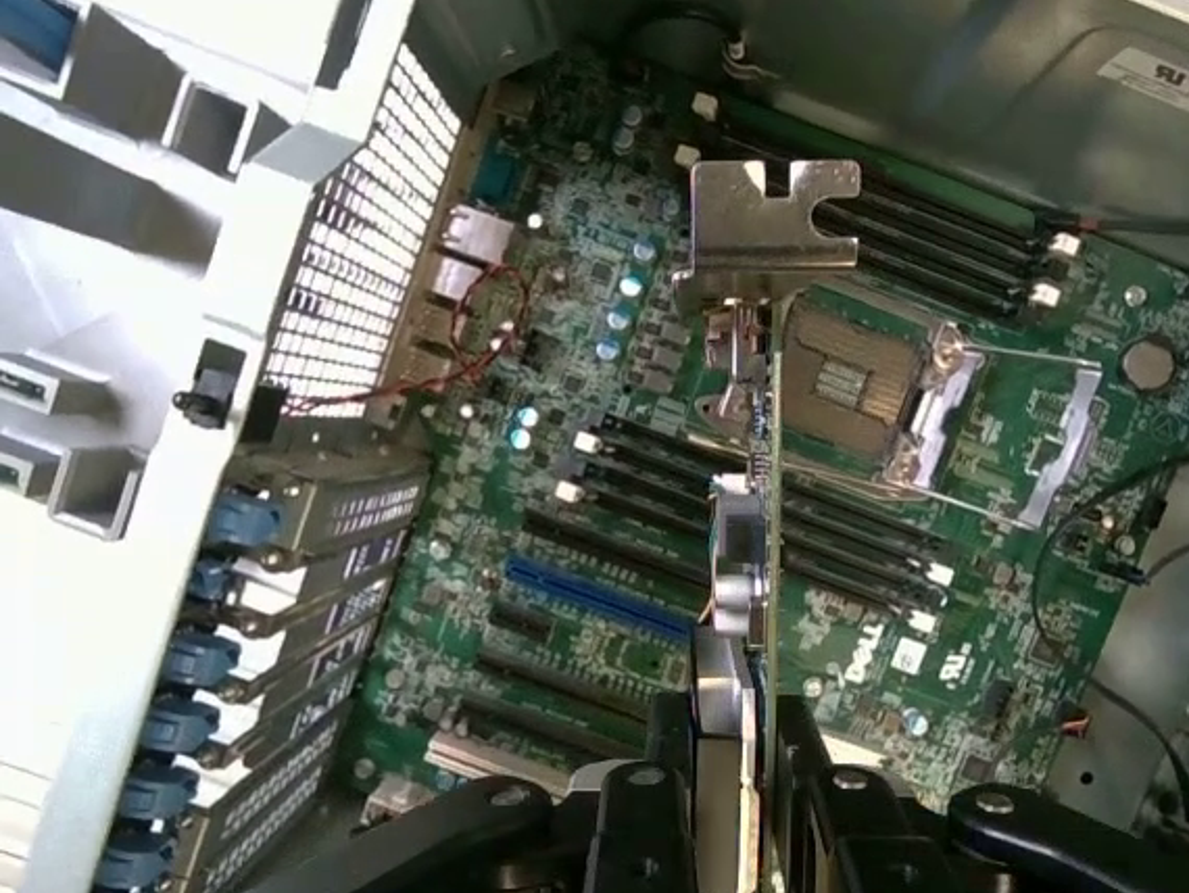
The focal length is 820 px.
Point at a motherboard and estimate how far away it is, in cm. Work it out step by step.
Location: (539, 654)
Opposite edges: (422, 395), (1100, 647)
Size in the image = √((1100 - 422)² + (647 - 395)²) = 723 px
Physical size ≈ 29.4 cm
Depth = focal length · physical size / size in the image = 820 · 29.4 / 723 = 33.3 cm
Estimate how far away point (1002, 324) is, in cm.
32.4
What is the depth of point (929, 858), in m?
0.09
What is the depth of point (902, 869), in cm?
8.5
